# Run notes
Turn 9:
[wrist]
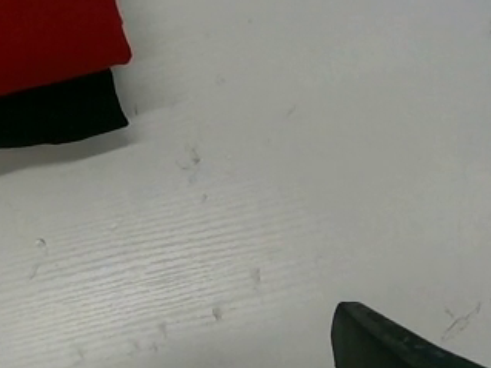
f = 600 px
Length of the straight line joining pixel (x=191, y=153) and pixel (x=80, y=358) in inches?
About 5.0 in.
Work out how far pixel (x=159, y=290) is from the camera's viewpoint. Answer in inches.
About 12.6 in.
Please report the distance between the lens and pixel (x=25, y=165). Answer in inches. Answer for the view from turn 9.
About 12.9 in.
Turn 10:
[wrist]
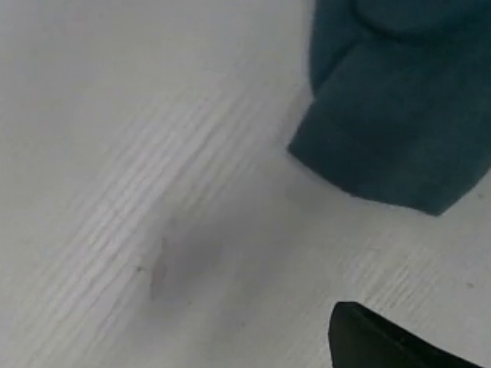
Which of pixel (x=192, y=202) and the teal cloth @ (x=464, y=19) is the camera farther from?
Pixel (x=192, y=202).
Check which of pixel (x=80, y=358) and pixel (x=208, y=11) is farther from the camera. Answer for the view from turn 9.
Pixel (x=208, y=11).
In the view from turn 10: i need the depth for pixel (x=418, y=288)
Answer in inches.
About 10.8 in.
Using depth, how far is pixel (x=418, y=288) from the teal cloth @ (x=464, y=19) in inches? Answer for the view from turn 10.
About 4.5 in.
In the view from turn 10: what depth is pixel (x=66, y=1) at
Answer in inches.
About 10.7 in.
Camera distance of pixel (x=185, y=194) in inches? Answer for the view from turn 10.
About 10.8 in.
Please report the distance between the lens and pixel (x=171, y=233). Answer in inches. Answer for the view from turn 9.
About 12.8 in.
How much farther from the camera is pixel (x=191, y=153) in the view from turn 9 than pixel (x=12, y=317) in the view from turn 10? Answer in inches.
2.6 in.
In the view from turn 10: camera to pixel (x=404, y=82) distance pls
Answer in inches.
About 9.4 in.
